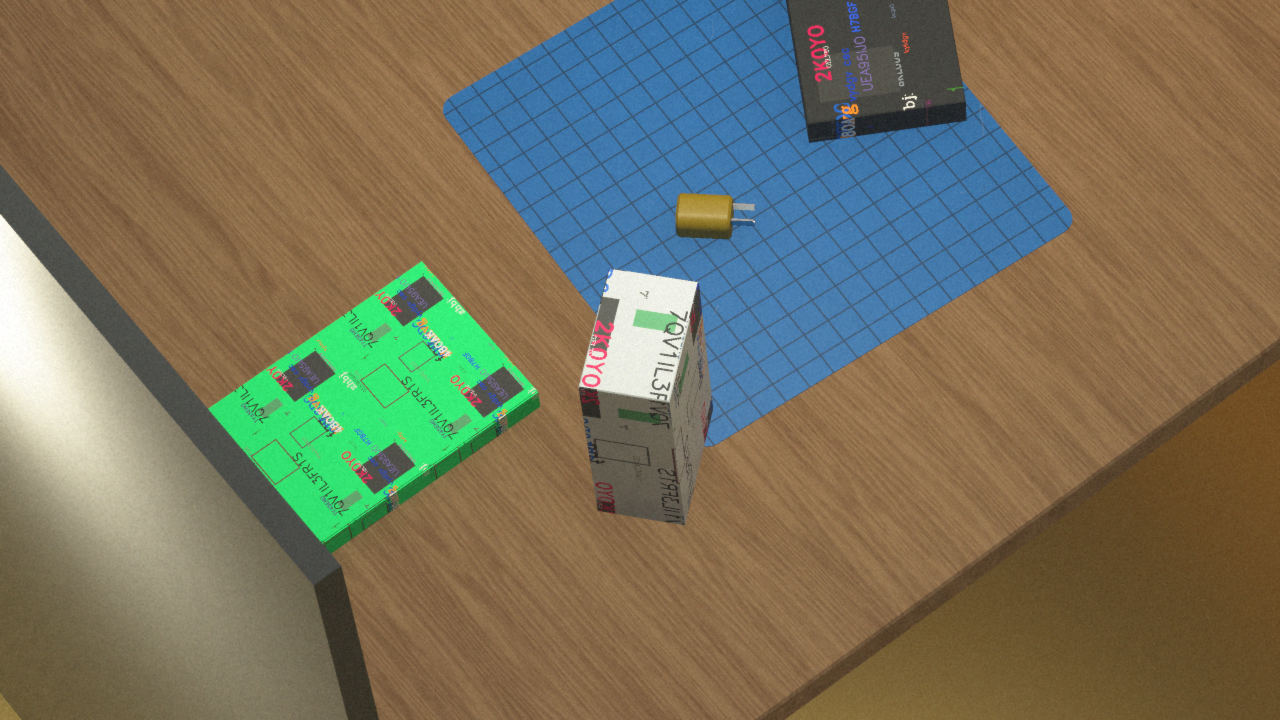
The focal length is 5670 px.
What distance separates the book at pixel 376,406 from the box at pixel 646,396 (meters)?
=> 0.3
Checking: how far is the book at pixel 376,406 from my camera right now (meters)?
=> 4.0
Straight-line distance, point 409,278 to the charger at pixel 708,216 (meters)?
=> 0.2
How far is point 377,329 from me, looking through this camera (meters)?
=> 4.0
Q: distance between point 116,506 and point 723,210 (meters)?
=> 0.6
